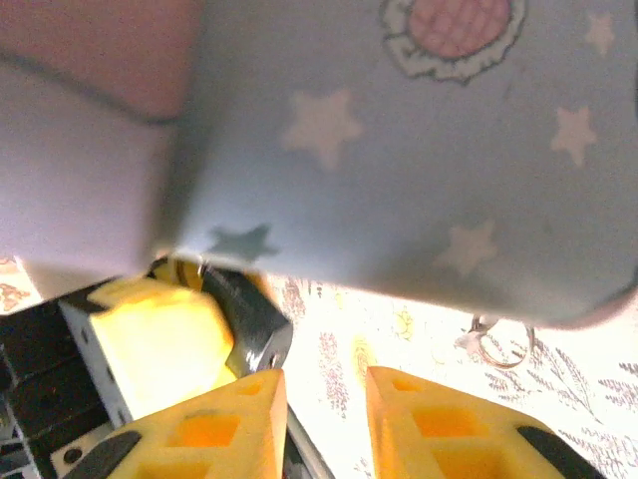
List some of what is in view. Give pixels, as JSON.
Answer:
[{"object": "small silvery ring", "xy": [493, 341]}]

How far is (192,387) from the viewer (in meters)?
0.105

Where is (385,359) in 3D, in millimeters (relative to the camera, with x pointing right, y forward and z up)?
(32, 198, -61)

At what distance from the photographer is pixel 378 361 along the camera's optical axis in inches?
8.10

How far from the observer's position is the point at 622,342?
8.9 cm

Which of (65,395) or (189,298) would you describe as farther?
(65,395)

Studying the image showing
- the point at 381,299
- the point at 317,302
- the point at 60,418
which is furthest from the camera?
the point at 317,302

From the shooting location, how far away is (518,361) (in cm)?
11.8

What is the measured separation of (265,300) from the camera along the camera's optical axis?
10.5cm

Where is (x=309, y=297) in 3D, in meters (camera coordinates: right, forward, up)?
(-0.010, 0.303, -0.045)

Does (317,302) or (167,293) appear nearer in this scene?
(167,293)

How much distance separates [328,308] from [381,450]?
0.629 ft

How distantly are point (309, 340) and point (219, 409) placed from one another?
0.818 ft

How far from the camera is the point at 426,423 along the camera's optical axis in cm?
7.2

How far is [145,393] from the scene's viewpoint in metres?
0.104

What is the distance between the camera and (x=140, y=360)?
104 mm

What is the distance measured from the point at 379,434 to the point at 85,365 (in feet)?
0.388

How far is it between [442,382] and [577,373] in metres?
0.063
